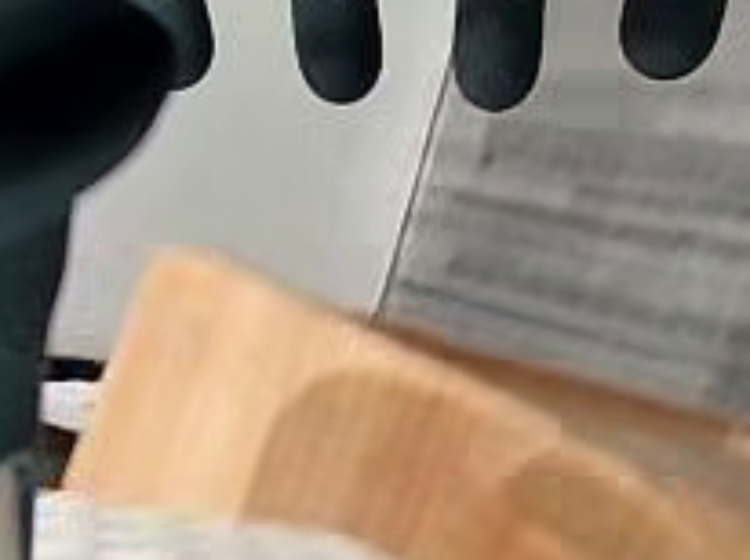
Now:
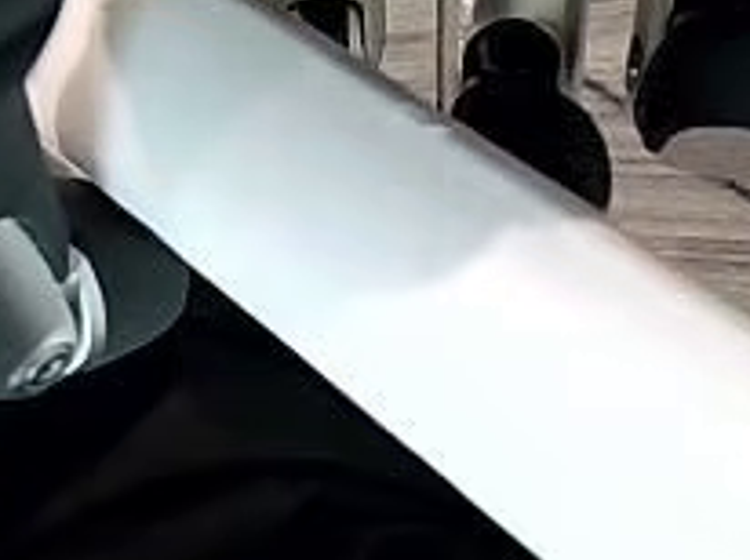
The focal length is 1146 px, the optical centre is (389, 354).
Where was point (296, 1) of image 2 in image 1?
on the gripper
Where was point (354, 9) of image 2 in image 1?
on the gripper
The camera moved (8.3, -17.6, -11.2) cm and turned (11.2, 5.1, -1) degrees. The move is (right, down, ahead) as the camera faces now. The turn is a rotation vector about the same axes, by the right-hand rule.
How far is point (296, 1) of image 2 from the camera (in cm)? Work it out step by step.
In image 1: it moves with the camera, so can't triangulate
Depth by eye ≈ 12.7 cm
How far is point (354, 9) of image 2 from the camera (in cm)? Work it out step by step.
In image 1: it moves with the camera, so can't triangulate
Depth by eye ≈ 13.0 cm
